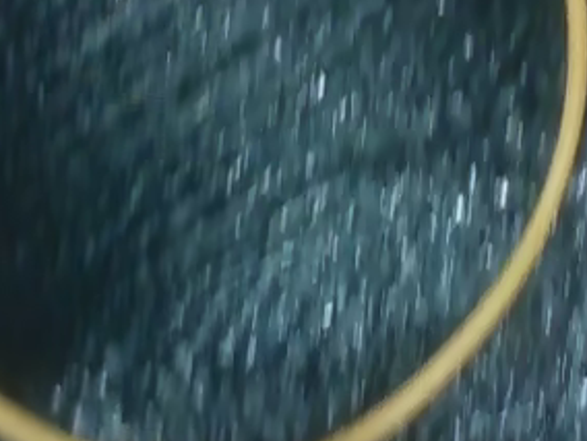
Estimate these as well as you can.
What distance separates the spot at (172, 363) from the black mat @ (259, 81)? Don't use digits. eighty-nine millimetres
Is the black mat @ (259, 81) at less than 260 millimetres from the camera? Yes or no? no
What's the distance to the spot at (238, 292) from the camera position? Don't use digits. three hundred seventy-three millimetres
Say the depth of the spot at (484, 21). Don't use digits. three hundred eighty-three millimetres
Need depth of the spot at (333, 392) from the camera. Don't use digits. three hundred sixty-six millimetres
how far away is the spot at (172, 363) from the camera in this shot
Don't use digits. three hundred seventy millimetres
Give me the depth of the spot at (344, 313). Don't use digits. three hundred seventy millimetres
